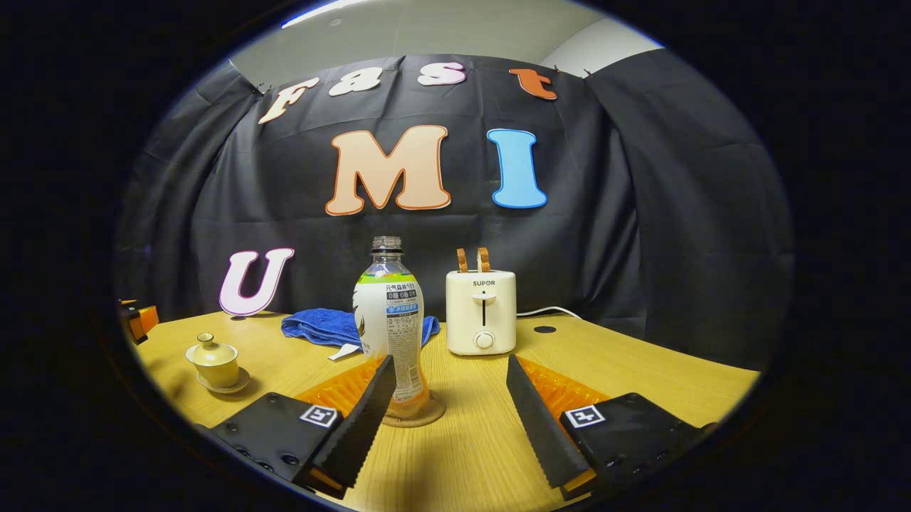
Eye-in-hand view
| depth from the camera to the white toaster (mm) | 383 |
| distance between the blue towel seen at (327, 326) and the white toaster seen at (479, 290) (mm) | 406 |
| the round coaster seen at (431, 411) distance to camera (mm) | 212 |
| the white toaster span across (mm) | 127 |
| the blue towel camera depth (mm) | 497 |
